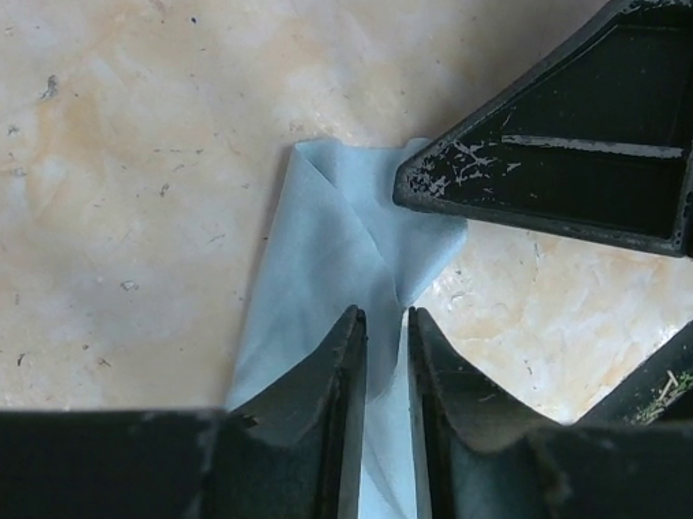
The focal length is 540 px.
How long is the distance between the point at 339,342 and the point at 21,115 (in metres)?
0.10

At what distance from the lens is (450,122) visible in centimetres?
17.5

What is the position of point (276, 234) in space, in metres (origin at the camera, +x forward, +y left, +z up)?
(0.161, 0.021, 0.008)

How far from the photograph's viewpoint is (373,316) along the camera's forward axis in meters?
0.17

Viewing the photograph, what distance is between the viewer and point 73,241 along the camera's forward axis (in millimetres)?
149

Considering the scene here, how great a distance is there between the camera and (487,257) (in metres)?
0.18

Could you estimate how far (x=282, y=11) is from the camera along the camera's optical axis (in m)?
0.16

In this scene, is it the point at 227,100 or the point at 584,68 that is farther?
the point at 227,100

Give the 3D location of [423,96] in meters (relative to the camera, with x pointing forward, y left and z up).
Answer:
(0.172, -0.025, 0.053)

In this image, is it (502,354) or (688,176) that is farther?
(502,354)

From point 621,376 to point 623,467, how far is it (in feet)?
0.65

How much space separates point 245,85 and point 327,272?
0.06 metres

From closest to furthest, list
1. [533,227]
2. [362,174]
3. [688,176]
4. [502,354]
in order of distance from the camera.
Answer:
[688,176] → [533,227] → [362,174] → [502,354]

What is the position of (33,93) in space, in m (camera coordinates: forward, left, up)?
(0.143, 0.081, 0.043)

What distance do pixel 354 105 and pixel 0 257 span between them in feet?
0.35

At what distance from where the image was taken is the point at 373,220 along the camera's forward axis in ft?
0.56

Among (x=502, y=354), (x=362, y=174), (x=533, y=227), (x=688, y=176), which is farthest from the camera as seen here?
(x=502, y=354)

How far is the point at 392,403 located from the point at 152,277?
3.30 inches

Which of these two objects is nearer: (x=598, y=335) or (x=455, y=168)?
(x=455, y=168)

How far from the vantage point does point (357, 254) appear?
0.17 meters

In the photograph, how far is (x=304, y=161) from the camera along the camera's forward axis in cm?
16.0

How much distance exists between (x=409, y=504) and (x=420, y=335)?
0.291ft

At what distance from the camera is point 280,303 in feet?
0.54
